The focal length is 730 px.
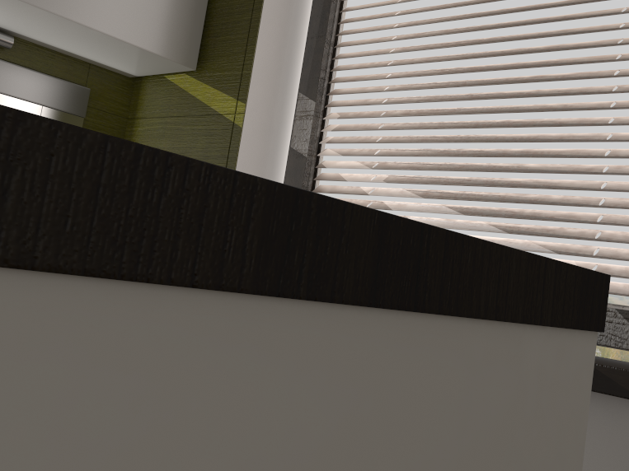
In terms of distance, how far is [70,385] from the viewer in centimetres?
28

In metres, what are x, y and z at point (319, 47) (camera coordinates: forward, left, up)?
(2.06, -0.01, 0.54)

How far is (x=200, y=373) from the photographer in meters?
0.32

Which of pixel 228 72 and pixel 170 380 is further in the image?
pixel 228 72

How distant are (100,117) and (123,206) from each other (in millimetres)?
2132

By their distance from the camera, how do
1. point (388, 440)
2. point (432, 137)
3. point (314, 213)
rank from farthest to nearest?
point (432, 137), point (388, 440), point (314, 213)

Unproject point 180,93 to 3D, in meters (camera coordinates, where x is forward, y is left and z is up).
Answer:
(2.20, 0.40, 0.43)

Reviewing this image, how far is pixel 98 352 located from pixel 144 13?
187 centimetres

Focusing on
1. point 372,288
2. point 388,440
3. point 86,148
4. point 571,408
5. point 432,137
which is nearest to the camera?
point 86,148

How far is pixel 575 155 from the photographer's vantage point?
1546 millimetres

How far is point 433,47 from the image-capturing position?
1839mm

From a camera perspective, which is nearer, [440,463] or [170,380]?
[170,380]

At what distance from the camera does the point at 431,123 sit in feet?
6.01

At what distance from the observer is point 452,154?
1.76 metres

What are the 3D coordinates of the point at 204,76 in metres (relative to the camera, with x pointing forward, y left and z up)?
(2.14, 0.32, 0.47)

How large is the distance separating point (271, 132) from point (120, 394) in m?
1.82

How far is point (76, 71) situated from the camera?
2.22 metres

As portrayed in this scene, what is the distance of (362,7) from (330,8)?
10 centimetres

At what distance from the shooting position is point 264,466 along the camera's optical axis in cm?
36

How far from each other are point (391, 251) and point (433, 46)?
1.54 metres

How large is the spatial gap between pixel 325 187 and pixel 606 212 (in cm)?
1006

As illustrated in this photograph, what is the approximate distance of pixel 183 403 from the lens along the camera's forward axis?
1.04 ft

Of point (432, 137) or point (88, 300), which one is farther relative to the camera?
point (432, 137)
